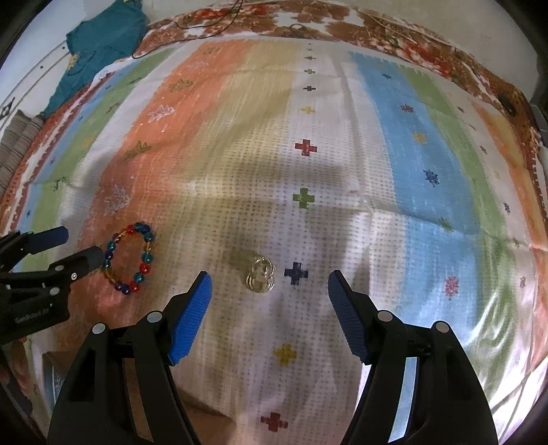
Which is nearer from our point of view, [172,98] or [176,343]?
[176,343]

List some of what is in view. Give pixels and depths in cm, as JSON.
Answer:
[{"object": "cloth", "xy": [394, 144], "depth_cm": 18.6}]

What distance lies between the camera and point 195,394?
0.108 meters

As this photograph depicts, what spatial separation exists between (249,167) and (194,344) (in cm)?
14.5

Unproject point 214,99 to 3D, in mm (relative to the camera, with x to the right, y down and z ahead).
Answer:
(-74, -155, 222)

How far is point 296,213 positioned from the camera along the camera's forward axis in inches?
6.10

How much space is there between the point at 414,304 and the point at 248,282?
12.6 cm

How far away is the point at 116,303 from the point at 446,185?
0.341m

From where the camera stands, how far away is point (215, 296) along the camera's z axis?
13.6 cm

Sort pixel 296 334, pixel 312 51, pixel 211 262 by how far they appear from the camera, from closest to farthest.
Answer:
pixel 296 334 → pixel 211 262 → pixel 312 51

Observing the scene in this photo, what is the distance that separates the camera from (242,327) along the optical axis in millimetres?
127

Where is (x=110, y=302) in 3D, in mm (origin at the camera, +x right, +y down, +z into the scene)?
(-141, 68, 133)

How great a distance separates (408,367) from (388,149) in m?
0.201

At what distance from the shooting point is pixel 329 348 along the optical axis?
117mm

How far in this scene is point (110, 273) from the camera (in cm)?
14.2

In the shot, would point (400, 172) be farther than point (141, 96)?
No

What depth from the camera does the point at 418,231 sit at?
143 mm

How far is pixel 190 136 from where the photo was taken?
19.6 cm
